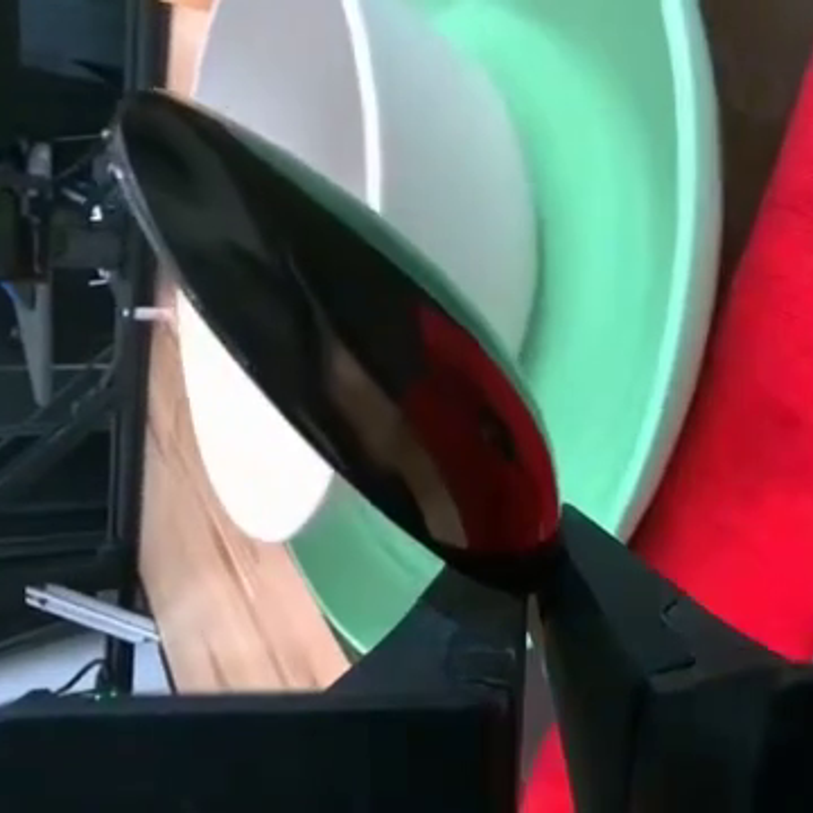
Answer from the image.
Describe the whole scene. A dark gripper holds a glossy black, spoon-like object in front of a green dish and a rounded white and grey item. Bright red material lies on the right, and a light wooden surface is visible on the left. Dark equipment and metal parts fill the far left background.
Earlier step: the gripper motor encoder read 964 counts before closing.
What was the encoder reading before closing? The encoder read 964 counts before closing.
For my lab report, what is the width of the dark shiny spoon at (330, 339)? ~2.2 cm
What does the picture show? It shows a close-up of a black gripper holding a shiny dark spoon-like object near a green dish and a bright red surface.
